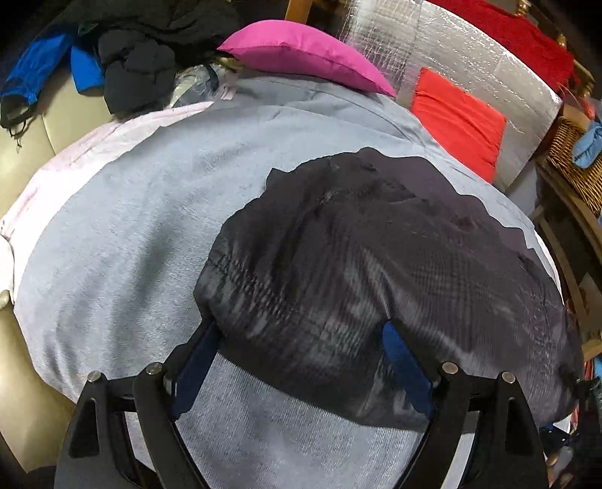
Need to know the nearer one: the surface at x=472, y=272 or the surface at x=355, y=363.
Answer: Going with the surface at x=355, y=363.
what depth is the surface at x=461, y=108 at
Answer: The camera is 54.6 cm from the surface at x=461, y=108.
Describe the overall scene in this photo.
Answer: A dark, wrinkled piece of fabric lies on a surface covered with a grey cloth, with black gripper jaws with blue pads reaching in from the bottom. A pink cushion, a red cushion and a shiny silver panel are at the back. Dark and blue clothing is piled at the upper left, and a wicker basket sits at the right.
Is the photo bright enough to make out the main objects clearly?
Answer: Yes, the scene is evenly lit and the main objects are easy to make out.
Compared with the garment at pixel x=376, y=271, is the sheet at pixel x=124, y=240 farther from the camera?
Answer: Yes
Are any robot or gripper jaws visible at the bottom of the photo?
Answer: Yes, two dark jaws.
